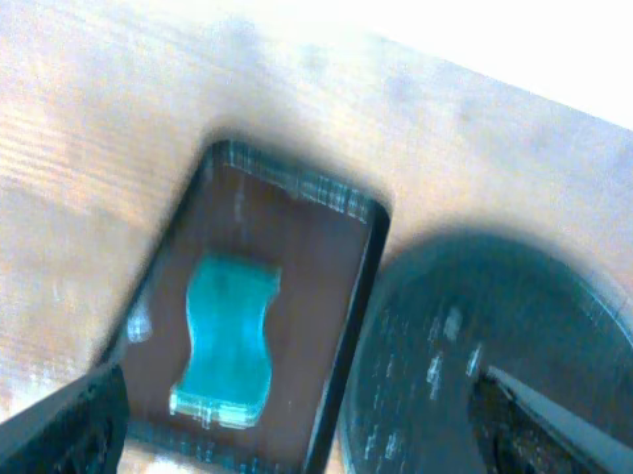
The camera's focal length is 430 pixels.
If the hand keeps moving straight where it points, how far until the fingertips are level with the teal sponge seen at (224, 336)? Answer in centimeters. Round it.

Around 20cm.

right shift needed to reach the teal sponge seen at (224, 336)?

No.

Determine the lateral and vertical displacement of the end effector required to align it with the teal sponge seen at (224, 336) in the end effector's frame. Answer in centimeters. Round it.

Left by 6cm, down by 15cm.

